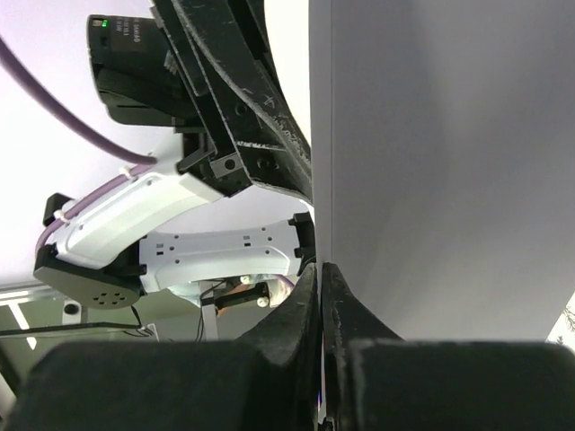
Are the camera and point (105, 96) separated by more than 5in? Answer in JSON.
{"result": true}

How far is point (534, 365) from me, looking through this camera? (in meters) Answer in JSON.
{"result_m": 0.030}

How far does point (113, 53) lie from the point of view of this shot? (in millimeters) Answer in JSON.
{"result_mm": 248}

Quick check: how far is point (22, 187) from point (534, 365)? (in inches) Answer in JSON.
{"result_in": 34.0}

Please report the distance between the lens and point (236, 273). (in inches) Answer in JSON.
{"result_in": 20.1}

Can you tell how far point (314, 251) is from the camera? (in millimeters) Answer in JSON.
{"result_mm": 507}

